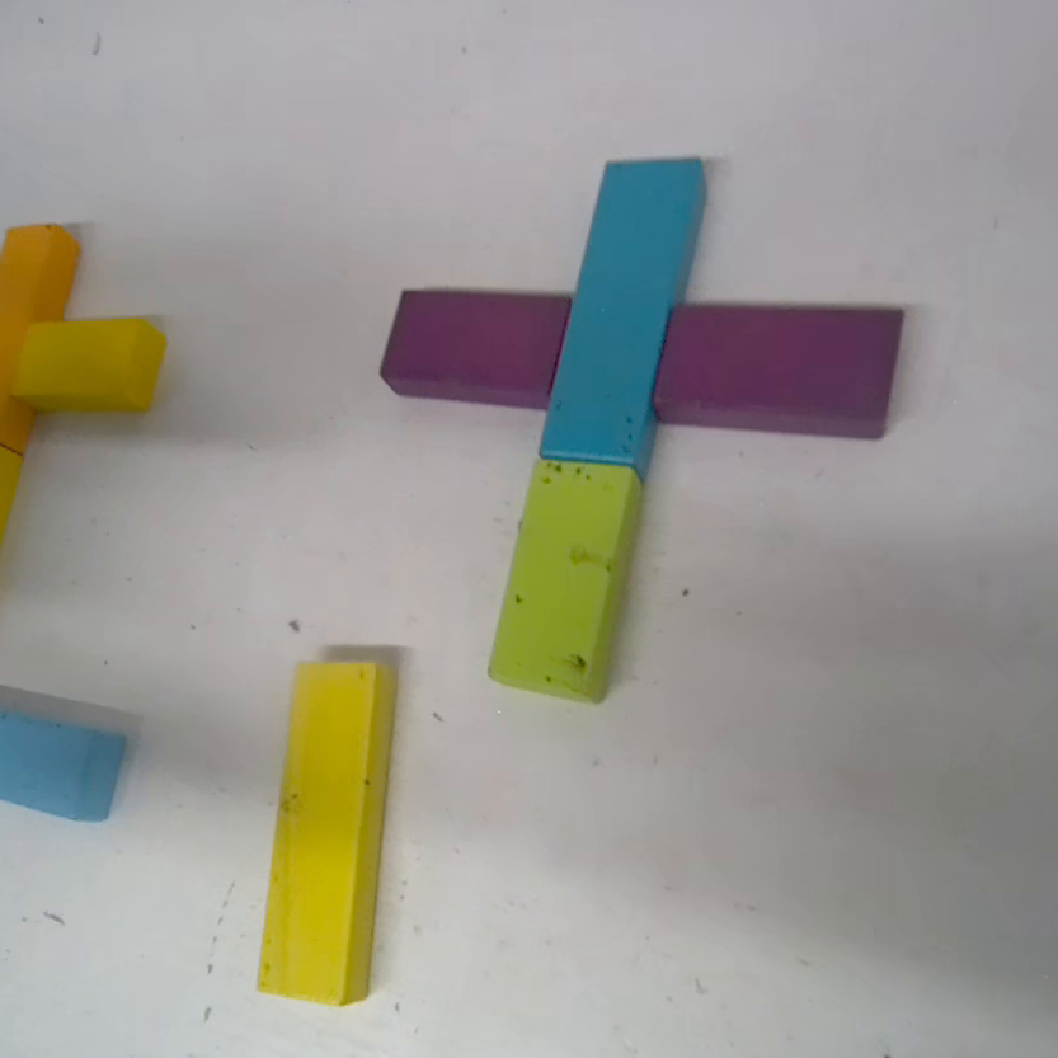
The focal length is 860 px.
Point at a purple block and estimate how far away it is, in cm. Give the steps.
Position in the image: (758, 366)
Edges: (660, 358), (894, 374)
Size in pixels = √((894 − 660)² + (374 − 358)²) = 235 px
Physical size ≈ 5.9 cm
Depth = focal length × physical size ÷ size in pixels = 860 × 5.9 ÷ 235 = 21.6 cm
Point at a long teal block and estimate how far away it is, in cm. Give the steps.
Position in the image: (648, 212)
Edges: (592, 461), (657, 162)
Size in pixels = √((657 − 592)² + (461 − 162)²) = 306 px
Physical size ≈ 9.0 cm
Depth = focal length × physical size ÷ size in pixels = 860 × 9.0 ÷ 306 = 25.3 cm
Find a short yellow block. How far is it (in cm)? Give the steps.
Position in the image: (335, 779)
Edges: (277, 826), (380, 836)
Size in pixels = √((380 − 277)² + (836 − 826)²) = 103 px
Physical size ≈ 3.1 cm
Depth = focal length × physical size ÷ size in pixels = 860 × 3.1 ÷ 103 = 25.9 cm
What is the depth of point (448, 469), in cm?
27.7
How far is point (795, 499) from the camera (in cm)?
23.4
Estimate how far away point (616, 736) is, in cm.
23.7
